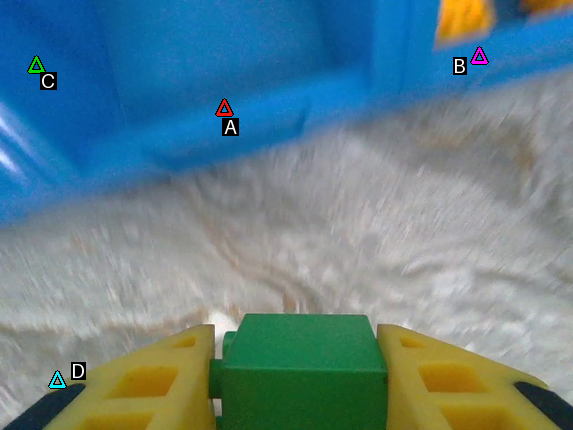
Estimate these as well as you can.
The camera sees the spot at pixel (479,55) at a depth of 146 millimetres.
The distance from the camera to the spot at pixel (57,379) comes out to 200 millimetres.
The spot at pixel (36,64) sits 138 millimetres from the camera.
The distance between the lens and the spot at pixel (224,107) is 149 millimetres.
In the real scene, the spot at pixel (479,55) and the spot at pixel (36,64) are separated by 180 millimetres, point to point.
